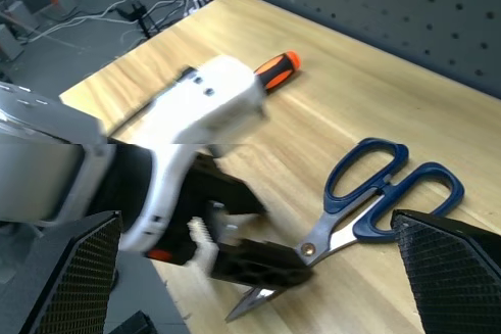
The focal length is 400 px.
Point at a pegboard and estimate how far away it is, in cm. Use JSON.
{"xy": [458, 7], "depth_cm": 30.0}
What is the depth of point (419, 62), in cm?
36.2
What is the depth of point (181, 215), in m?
0.223
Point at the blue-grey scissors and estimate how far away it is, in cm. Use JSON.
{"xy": [321, 241], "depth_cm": 28.3}
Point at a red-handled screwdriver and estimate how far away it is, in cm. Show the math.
Position in the image: (281, 67)
Opposite edges: (271, 59), (286, 80)
Size in pixels = sqrt((286 - 271)^2 + (80 - 59)^2) = 26 px
Physical size: about 2.5 cm
Distance from the camera = focal length * physical size / size in pixels = 400 * 2.5 / 26 = 38.5 cm
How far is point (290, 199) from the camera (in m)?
0.321
